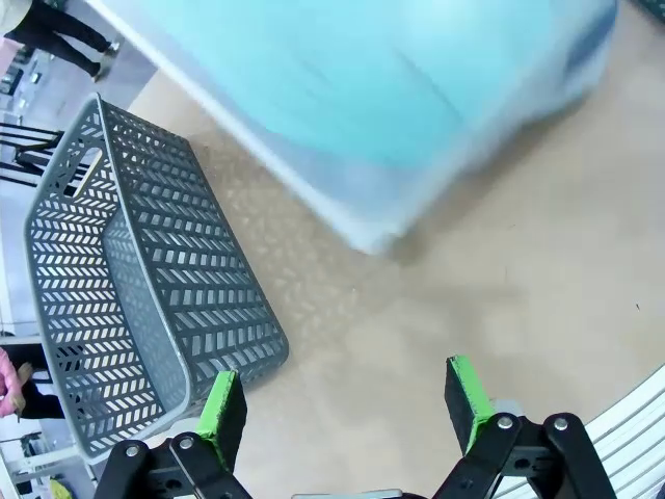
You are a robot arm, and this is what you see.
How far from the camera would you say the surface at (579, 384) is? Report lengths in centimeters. Looks like 21.6 centimeters.
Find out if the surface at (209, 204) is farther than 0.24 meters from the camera Yes.
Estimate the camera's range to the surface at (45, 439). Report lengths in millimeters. Somewhere near 2527 millimeters.
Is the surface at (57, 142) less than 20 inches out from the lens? No.
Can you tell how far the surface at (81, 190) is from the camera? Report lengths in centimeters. It's 37.6 centimeters away.
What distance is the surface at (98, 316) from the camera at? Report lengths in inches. Approximately 15.2 inches.
